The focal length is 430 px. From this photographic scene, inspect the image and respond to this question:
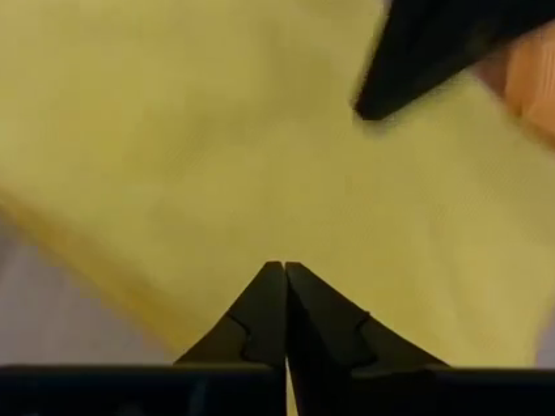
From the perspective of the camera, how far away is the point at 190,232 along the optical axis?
0.477ft

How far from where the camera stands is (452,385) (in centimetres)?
3.6

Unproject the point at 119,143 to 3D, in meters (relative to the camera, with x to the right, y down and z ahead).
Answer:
(-0.055, -0.023, 0.146)

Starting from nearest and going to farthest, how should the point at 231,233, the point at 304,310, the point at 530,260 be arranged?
1. the point at 304,310
2. the point at 231,233
3. the point at 530,260

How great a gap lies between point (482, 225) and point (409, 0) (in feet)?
0.375

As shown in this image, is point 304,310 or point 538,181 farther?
point 538,181

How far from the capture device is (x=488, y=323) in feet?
0.589

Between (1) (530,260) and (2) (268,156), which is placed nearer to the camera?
(2) (268,156)

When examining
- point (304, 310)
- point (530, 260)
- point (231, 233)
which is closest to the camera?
point (304, 310)

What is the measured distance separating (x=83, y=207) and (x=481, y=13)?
12.7cm

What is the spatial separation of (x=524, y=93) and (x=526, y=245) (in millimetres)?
75

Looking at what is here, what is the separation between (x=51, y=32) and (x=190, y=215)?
0.084 meters

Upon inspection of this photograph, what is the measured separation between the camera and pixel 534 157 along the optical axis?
21.9cm

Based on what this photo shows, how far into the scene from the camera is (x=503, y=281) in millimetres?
190

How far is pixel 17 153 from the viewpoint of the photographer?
0.132 meters

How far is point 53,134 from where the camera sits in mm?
138

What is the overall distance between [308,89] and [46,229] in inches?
4.58

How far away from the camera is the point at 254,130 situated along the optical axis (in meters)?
0.167

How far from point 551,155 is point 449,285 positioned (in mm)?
100

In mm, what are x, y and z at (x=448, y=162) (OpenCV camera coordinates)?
(78, -21, 199)

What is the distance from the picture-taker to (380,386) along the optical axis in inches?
1.96

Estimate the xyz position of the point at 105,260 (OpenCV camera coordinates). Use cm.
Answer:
(-5.5, 1.7, 13.2)

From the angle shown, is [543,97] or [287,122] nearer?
[287,122]
